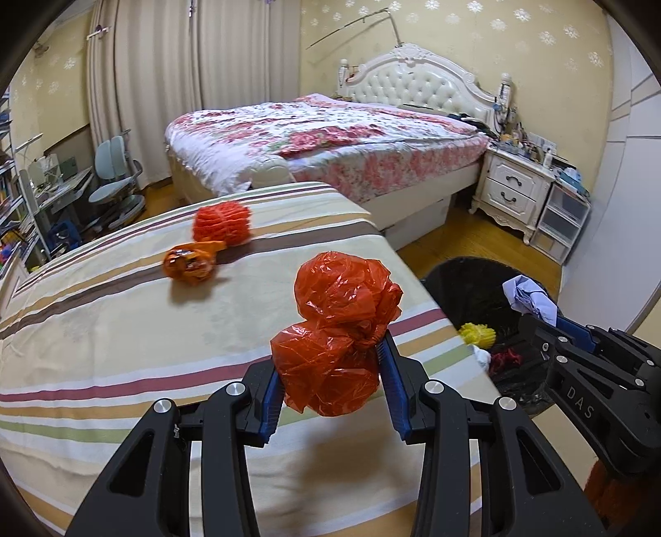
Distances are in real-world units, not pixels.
**How much is the distance from point (127, 202) to point (266, 347)? Spell it out.**
two hundred fifty-two centimetres

**What depth does the camera see point (162, 326) at? Spell it out.**
eighteen centimetres

**Estimate the distance between the camera and point (162, 179). Spell it out.**
two hundred twelve centimetres

